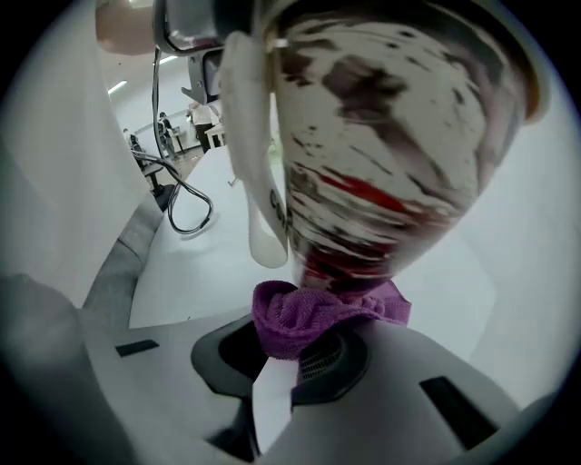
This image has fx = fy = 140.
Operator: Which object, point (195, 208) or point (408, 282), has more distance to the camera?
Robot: point (195, 208)
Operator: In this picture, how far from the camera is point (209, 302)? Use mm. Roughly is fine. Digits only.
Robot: 145
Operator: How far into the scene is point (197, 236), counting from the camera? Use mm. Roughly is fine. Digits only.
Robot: 205
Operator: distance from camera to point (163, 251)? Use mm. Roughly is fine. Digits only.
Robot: 189
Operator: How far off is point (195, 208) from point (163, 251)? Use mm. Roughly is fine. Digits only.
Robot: 104
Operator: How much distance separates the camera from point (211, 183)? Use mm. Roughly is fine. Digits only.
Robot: 295
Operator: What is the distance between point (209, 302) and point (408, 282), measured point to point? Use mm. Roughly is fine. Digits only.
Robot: 280
